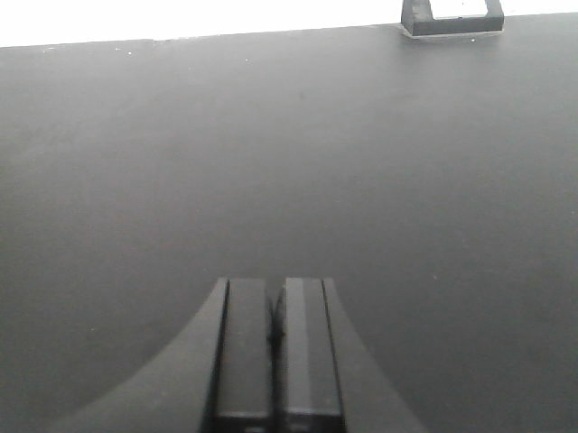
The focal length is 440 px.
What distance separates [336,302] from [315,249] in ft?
0.731

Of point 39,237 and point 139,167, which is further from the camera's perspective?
point 139,167

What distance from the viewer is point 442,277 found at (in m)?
0.295

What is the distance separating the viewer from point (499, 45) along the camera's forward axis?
2.263 ft

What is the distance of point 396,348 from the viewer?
252mm

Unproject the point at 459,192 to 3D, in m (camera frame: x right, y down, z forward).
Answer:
(0.151, -0.003, 0.375)

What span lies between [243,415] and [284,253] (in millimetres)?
250

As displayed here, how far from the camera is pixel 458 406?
221mm

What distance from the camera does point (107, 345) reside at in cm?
26.4

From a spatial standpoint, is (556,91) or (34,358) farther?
(556,91)

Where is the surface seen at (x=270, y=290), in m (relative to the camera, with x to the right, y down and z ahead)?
(-0.006, 0.068, 0.323)

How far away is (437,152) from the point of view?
432 mm

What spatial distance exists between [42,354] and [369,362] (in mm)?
243

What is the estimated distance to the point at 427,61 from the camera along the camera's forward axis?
2.115ft

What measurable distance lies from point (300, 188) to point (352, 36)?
50.2 centimetres

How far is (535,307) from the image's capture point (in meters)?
0.271

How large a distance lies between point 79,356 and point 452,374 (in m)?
0.207

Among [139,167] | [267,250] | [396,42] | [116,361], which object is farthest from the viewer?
[396,42]

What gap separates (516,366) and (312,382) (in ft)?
0.680

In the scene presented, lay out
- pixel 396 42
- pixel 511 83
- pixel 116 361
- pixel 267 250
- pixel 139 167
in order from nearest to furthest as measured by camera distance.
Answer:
pixel 116 361 → pixel 267 250 → pixel 139 167 → pixel 511 83 → pixel 396 42

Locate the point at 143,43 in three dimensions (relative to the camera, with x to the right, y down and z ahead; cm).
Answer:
(-25.6, -29.0, 85.0)

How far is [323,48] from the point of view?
2.437 feet

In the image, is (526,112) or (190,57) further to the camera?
(190,57)
